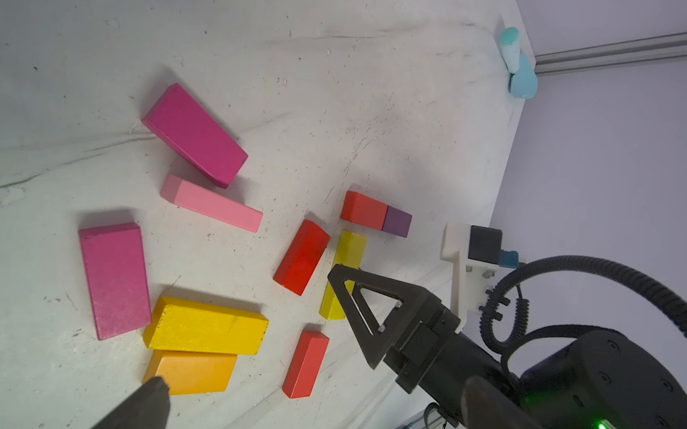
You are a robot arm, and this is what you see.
**Who's farther from the camera here, the point at x=562, y=196 or the point at x=279, y=205?
A. the point at x=562, y=196
B. the point at x=279, y=205**
A

**I need the actual distance from the point at x=110, y=275 to the point at x=28, y=411, not the on-screen one.
A. 41 centimetres
B. 9 centimetres
C. 19 centimetres
D. 89 centimetres**
B

**Next: the point at x=335, y=208 or the point at x=110, y=275, which is closer to the camera?
A. the point at x=335, y=208
B. the point at x=110, y=275**
B

**Estimate the camera's range to the point at x=89, y=197.
A. 8 centimetres
B. 16 centimetres**
B

**Which object has the greater depth, the point at x=28, y=411 or the point at x=532, y=102?
A. the point at x=28, y=411
B. the point at x=532, y=102**
B

